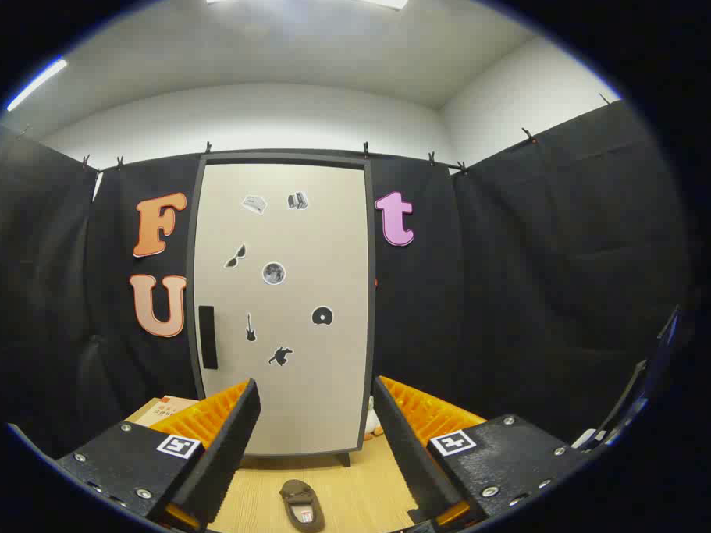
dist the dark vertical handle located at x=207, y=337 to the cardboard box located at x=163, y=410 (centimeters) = 55
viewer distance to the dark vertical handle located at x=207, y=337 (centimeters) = 38
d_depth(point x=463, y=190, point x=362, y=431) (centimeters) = 65
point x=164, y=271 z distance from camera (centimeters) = 88
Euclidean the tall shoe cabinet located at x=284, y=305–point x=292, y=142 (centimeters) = 120
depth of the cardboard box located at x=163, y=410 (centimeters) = 52
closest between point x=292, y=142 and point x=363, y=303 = point x=363, y=303
